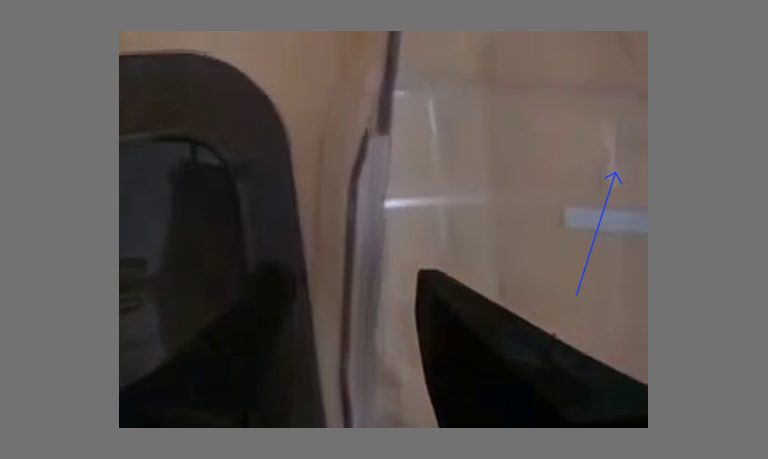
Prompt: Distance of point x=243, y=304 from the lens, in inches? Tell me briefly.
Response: Estimated at 3.4 in.

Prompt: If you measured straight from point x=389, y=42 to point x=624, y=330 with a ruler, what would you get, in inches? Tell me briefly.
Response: Estimated: 6.7 in.

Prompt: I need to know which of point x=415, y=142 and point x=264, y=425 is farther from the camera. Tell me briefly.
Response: Point x=415, y=142 lies farther out.

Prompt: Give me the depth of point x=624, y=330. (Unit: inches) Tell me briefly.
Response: 10.7 in, roughly.

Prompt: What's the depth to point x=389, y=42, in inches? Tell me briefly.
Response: Somewhere near 8.9 in.

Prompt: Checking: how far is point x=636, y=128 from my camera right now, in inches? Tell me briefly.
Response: It's roughly 10.6 in from the lens.

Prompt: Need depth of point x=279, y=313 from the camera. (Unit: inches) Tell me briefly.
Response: I'd say 3.2 in.

